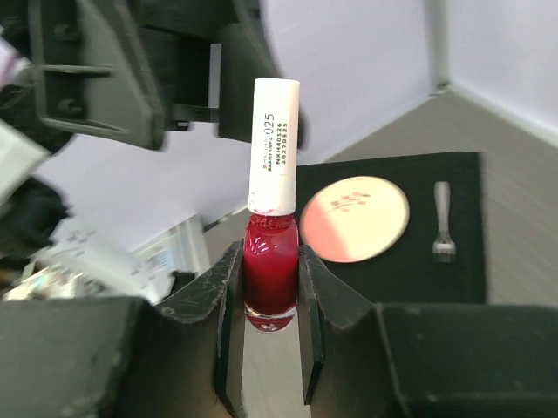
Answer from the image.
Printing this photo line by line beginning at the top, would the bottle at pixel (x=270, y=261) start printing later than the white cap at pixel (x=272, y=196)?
Yes

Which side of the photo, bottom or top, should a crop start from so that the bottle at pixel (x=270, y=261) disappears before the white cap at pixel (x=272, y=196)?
Bottom

